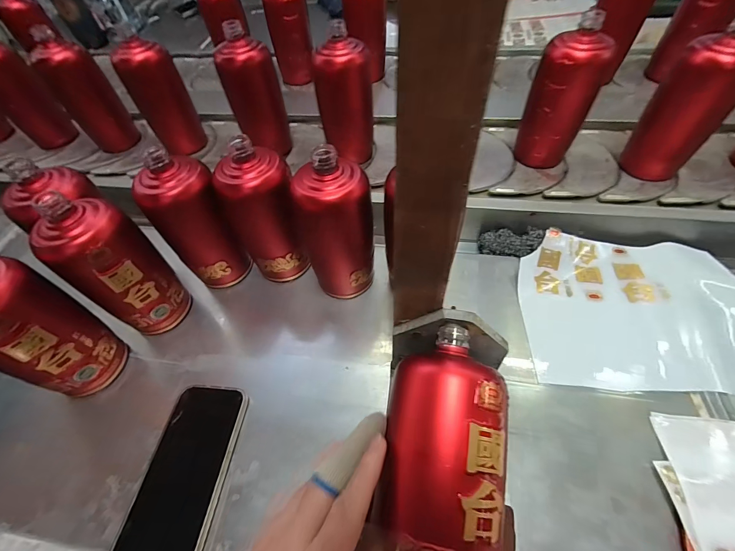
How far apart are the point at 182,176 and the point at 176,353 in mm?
212

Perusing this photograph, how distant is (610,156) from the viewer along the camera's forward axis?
526 millimetres

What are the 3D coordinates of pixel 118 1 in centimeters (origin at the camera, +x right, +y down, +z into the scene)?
(-79.2, -87.2, 105.1)

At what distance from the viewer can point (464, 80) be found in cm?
13.9

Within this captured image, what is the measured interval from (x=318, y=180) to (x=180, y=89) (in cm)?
40.7

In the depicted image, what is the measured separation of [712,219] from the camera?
0.446 meters

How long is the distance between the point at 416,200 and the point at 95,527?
0.397 meters

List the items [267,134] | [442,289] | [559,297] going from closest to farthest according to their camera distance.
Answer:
[442,289], [559,297], [267,134]

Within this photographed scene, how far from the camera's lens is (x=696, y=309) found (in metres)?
0.394

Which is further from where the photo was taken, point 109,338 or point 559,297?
point 559,297

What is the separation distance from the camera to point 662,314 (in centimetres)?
39.7

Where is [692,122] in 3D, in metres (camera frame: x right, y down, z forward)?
(0.414, -0.196, 0.429)

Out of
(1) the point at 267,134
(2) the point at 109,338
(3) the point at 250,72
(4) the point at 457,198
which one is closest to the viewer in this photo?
(4) the point at 457,198

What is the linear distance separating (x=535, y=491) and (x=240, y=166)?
1.365 ft

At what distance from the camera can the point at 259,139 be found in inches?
21.30

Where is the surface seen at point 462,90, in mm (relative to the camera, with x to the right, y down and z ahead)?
(40, -79, 142)

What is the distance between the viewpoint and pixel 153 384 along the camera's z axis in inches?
15.20

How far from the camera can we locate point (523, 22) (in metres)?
0.482

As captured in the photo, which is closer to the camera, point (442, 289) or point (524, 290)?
point (442, 289)

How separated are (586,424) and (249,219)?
418 millimetres

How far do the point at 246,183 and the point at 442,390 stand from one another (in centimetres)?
27.9

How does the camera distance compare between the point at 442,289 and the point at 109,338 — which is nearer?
the point at 442,289

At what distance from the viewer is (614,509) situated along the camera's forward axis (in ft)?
0.953
